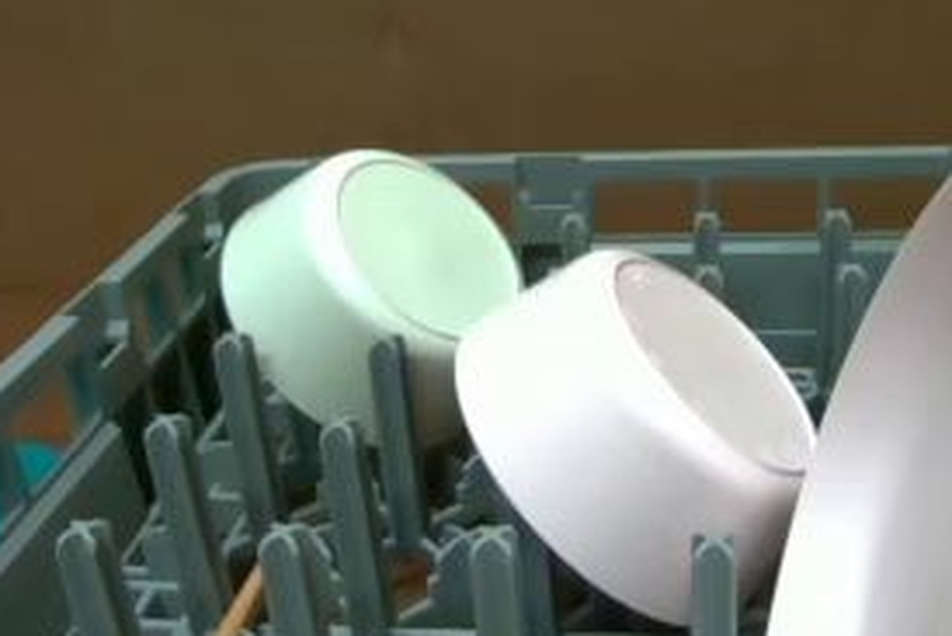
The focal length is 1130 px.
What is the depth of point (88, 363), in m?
0.382
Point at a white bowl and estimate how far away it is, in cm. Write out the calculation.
Location: (637, 418)
Edge pixels: (531, 292), (761, 580)
Span in the image = sqrt((761 - 531)**2 + (580 - 292)**2) = 369 px
Physical span ~ 10.1 cm
Depth = focal length * physical span / span in the image = 1130 * 10.1 / 369 = 30.9 cm
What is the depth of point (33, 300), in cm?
65.6
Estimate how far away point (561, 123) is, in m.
0.592
